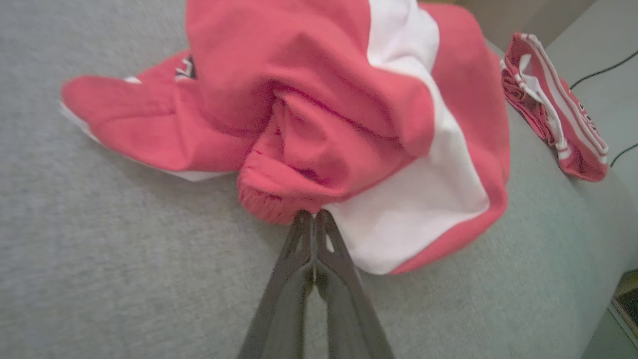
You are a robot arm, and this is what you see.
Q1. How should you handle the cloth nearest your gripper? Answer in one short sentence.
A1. Pinch a fold of the fabric gently and lift it slowly so it doesn't snag or slip.

Q2. Check whether the distance from the camera to the garment @ x=311, y=179 is below 4 cm. Yes or no?
A2. No.

Q3. For my depth test, please say which of point x=321, y=111 and point x=200, y=198 is the farther object.
A3. point x=200, y=198

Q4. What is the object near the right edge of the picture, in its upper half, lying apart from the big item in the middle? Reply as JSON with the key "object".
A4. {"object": "folded red and white cloth item"}

Q5. Roughly how far is point x=401, y=245 from the garment @ x=311, y=179 in the actual scene (centimeters)? Just the number.
A5. 4.4

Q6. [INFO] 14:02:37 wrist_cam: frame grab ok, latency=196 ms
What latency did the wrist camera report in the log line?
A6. 196 ms

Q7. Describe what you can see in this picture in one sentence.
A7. The tips of a dark gripper point at a crumpled red and white piece of fabric on a grey surface, with another red and white cloth item lying off to the right.

